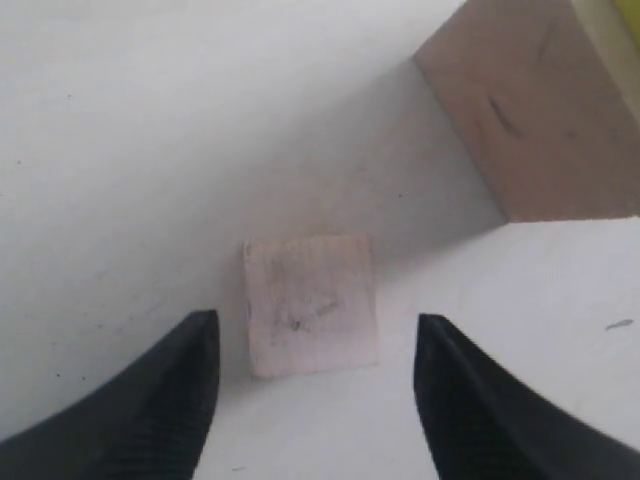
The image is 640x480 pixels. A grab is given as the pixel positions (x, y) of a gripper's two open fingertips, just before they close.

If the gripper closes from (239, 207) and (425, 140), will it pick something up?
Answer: No

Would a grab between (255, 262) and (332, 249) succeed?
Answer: No

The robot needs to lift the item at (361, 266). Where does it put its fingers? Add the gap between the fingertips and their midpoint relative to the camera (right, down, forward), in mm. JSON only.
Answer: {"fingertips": [[209, 302], [381, 284]], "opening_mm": 61, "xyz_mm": [-7, 27, 173]}

